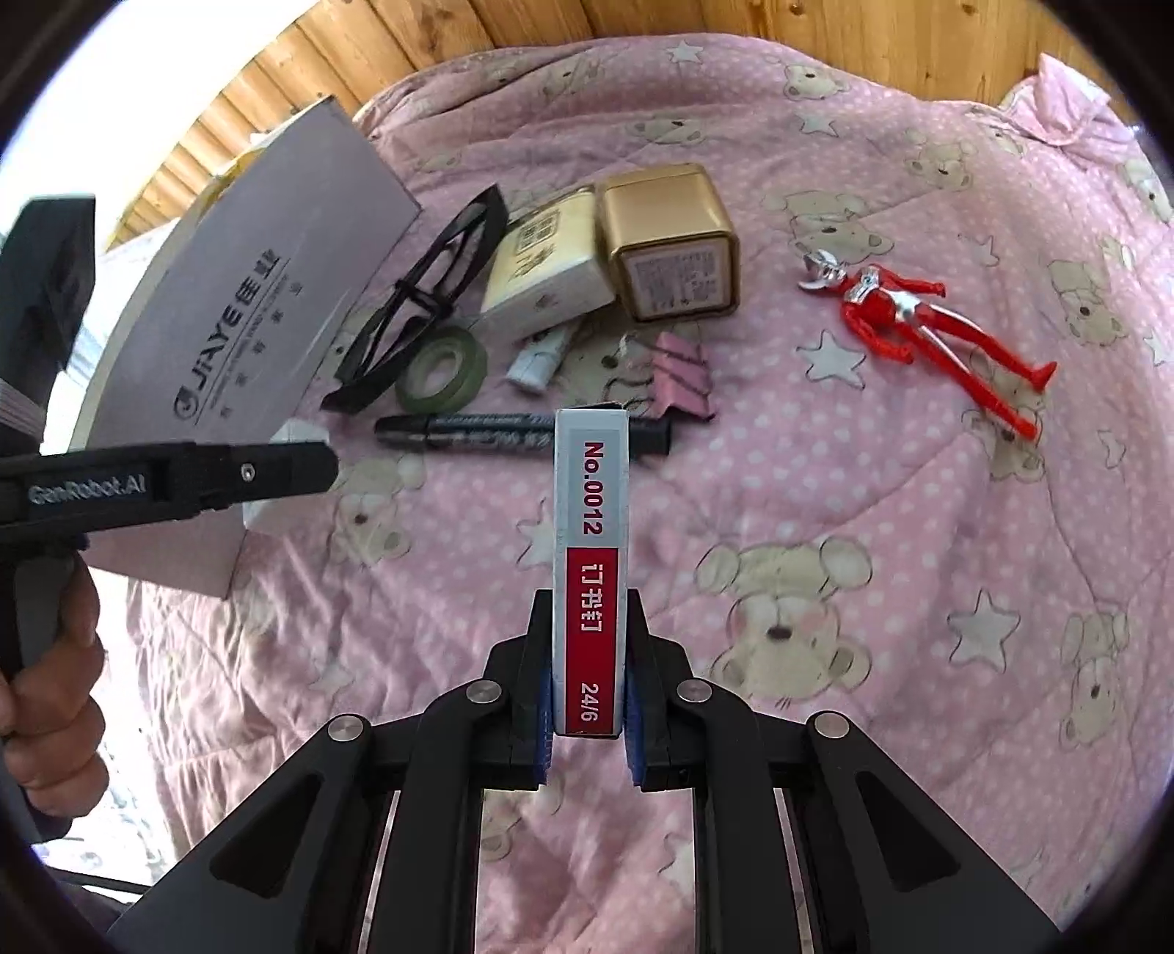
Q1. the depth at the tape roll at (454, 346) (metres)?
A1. roughly 0.204 metres

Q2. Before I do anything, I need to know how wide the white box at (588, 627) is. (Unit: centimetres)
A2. roughly 1.3 centimetres

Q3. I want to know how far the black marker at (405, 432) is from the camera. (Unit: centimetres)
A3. roughly 19.2 centimetres

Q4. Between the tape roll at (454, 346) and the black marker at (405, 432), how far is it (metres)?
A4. roughly 0.048 metres

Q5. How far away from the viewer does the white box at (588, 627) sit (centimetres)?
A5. roughly 8.3 centimetres

